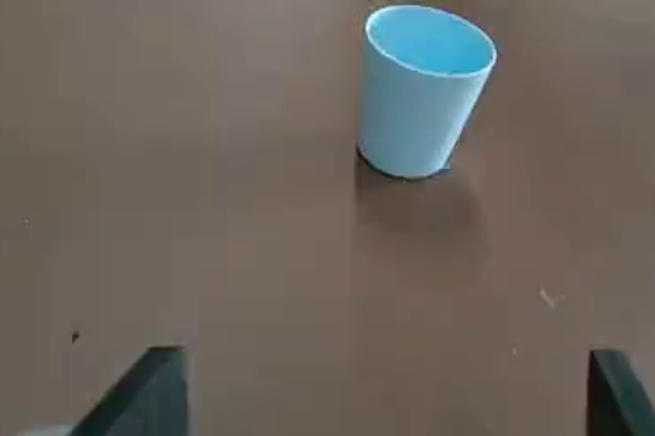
Check whether the width of the blue cup seen at [411, 127] is under 10 cm.
yes
I'm curious how long the blue cup seen at [411, 127] is. A rough figure will do.
about 10 cm
Depth of the blue cup seen at [411, 127] from the viewer? A rough figure will do.
about 39 cm
